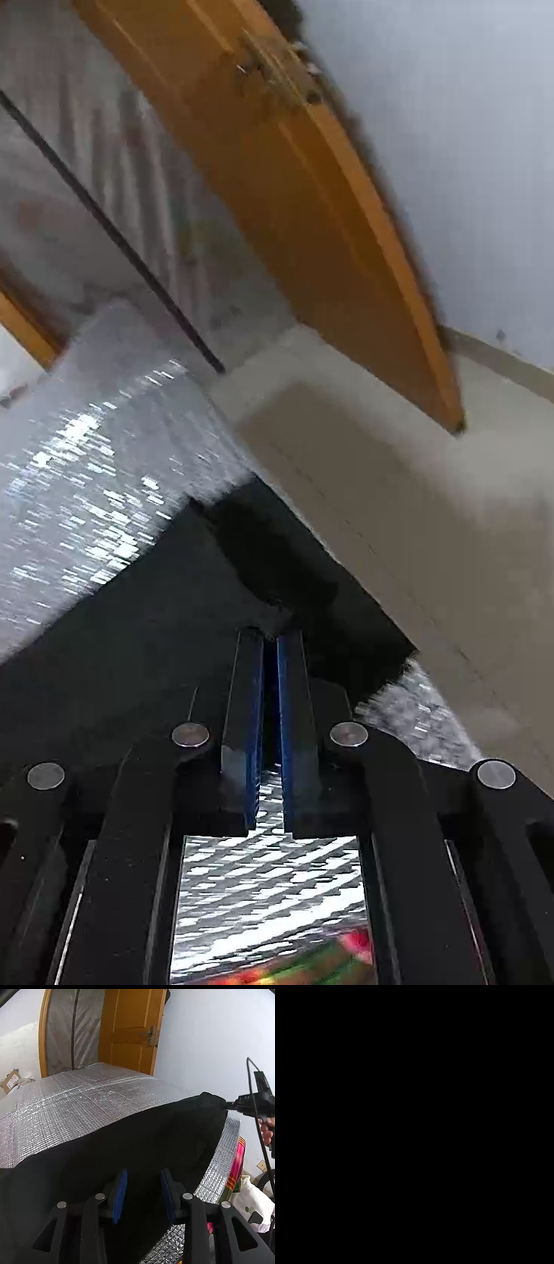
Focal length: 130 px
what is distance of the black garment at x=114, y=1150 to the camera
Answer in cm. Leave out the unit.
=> 15.5
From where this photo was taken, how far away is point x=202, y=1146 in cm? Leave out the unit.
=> 18.1
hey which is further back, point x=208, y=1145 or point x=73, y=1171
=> point x=208, y=1145
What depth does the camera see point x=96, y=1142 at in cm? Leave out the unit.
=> 16.1
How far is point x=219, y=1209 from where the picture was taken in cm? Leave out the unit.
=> 5.5
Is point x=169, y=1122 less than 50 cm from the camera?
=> Yes
